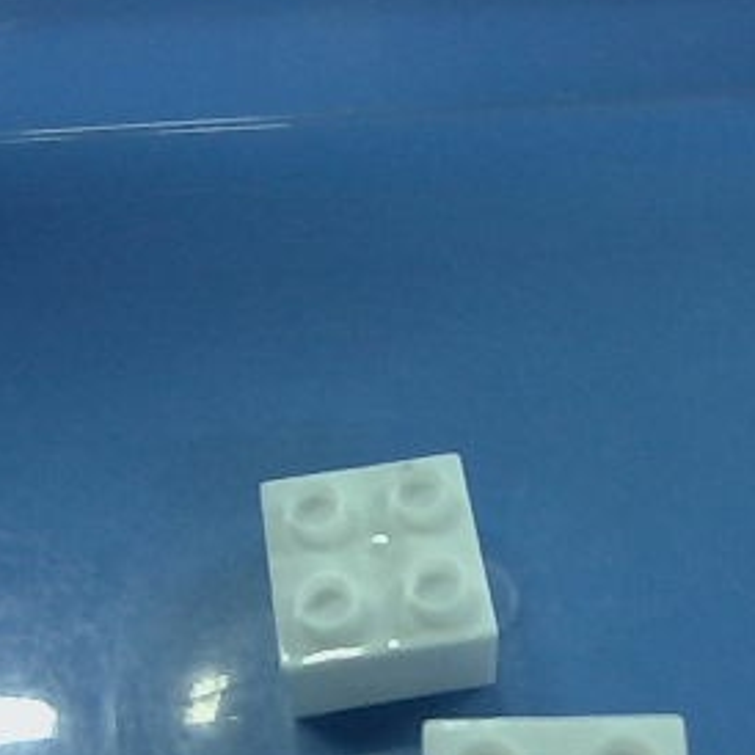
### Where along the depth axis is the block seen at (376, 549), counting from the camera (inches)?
The z-distance from the camera to the block seen at (376, 549) is 7.6 in.

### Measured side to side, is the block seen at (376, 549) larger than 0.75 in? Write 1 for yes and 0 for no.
1

